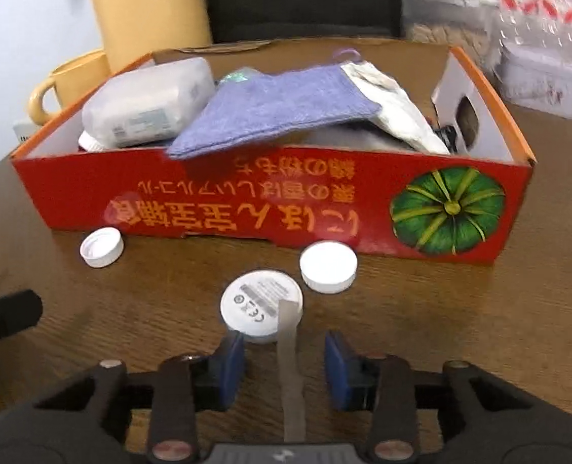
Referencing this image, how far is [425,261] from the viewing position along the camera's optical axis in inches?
7.96

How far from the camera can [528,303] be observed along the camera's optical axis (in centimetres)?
17.3

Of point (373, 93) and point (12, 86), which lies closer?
point (373, 93)

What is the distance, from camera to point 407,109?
0.23 meters

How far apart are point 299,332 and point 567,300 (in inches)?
6.15

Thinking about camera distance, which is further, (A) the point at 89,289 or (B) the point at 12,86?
(B) the point at 12,86

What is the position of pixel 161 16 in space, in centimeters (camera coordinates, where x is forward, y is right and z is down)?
(36.2, -14.0, -24.7)

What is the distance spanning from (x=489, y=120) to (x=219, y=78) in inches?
11.18

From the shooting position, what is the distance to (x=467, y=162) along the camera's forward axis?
0.505 ft

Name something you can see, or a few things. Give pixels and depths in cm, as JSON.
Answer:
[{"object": "pale strip", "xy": [291, 372], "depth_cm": 16.1}, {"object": "purple cloth", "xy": [279, 109], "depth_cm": 17.6}, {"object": "round white labelled lid", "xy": [262, 305], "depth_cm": 17.9}, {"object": "white packet", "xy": [395, 111], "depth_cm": 20.6}, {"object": "white cap", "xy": [101, 246], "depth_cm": 22.5}, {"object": "red cardboard box", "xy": [273, 210], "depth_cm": 20.0}]

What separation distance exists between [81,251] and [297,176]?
15.3 cm

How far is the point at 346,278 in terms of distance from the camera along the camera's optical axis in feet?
0.62

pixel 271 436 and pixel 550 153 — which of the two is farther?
pixel 550 153

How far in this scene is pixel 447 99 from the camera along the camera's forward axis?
306 mm

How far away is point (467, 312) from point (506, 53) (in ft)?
1.15

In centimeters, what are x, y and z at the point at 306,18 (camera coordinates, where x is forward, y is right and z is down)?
(43.2, 2.7, -27.6)

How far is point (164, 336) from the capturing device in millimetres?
182

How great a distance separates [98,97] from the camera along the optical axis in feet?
0.78
